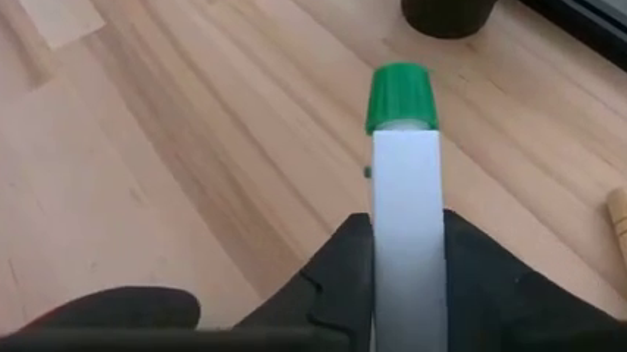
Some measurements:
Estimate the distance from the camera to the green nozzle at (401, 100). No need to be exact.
0.10 meters.
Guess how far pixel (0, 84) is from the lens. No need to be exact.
0.34 meters.
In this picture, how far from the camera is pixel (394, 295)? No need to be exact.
0.09 meters.
